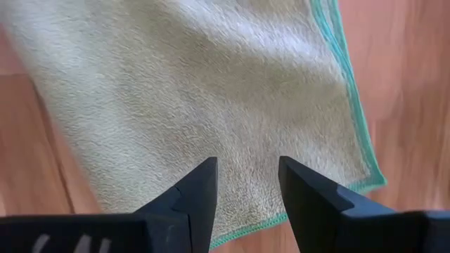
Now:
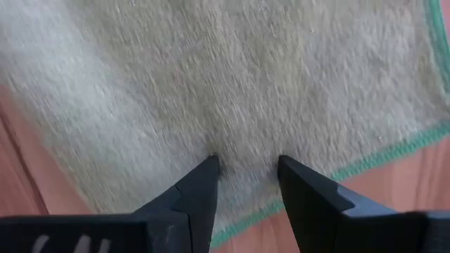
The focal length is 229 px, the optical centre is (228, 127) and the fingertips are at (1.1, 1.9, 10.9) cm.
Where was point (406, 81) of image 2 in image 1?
[338, 151]
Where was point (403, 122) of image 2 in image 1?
[338, 178]
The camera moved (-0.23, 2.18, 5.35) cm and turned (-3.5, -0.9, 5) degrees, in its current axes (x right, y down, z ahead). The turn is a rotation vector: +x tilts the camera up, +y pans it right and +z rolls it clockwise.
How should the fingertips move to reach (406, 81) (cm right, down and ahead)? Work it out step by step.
Same point in image 1: (338, 151)
Lens distortion: small
With the camera's turn undone = (338, 151) rotated by (3.5, 0.9, -5) degrees = (343, 127)
Shift in x = 343 - 406 = -63 px
Pixels from centre = 343 - 228 = 115 px
Depth = (focal length · move right - pixels from centre · move ahead) / shift = (229 · (-0.23) - 115 · 5.35) / (-63) = (-52.67 - 615.25) / (-63) = -667.92 / (-63) = 10.6 cm
Right of the camera = (x - centre x) · depth / focal length = (406 - 228) · 10.6 / 229 = 8.2 cm
Down from the camera = (y - centre y) · depth / focal length = (81 - 127) · 10.6 / 229 = -2.1 cm
From the fingertips = (right, down, depth) - fingertips = (8.2, -2.1, 10.6) - (1.1, 1.9, 10.9) = (7.1, -4.0, -0.3) cm
Between the fingers? no
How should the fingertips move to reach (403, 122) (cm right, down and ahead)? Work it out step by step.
Same point in image 1: (338, 178)
Lens distortion: small
With the camera's turn undone = (338, 178) rotated by (3.5, 0.9, -5) degrees = (345, 154)
Shift in x = 345 - 403 = -58 px
Pixels from centre = 345 - 228 = 117 px
Depth = (focal length · move right - pixels from centre · move ahead) / shift = (229 · (-0.23) - 117 · 5.35) / (-58) = (-52.67 - 625.95) / (-58) = -678.62 / (-58) = 11.7 cm
Right of the camera ≈ 9.1 cm
Down from the camera ≈ -0.2 cm
From the fingertips = (right, down, depth) - fingertips = (9.1, -0.2, 11.7) - (1.1, 1.9, 10.9) = (8.0, -2.1, 0.8) cm
Between the fingers? no
